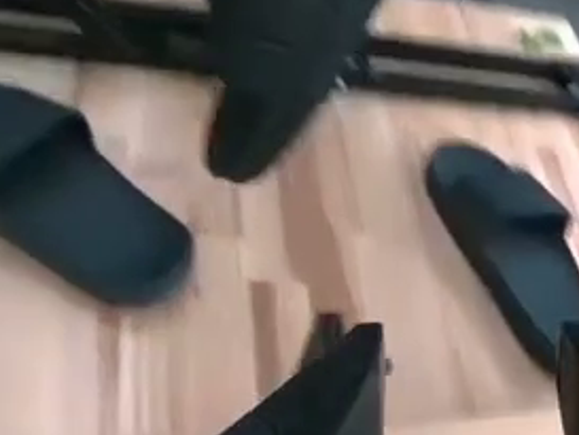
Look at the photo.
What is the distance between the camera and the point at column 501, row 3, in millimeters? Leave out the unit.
2535

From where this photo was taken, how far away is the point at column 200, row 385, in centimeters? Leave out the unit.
47.3

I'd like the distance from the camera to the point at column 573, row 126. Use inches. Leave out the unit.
28.8

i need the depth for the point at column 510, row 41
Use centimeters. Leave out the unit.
79.8

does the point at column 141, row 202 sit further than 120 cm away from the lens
no

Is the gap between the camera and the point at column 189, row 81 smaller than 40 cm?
no

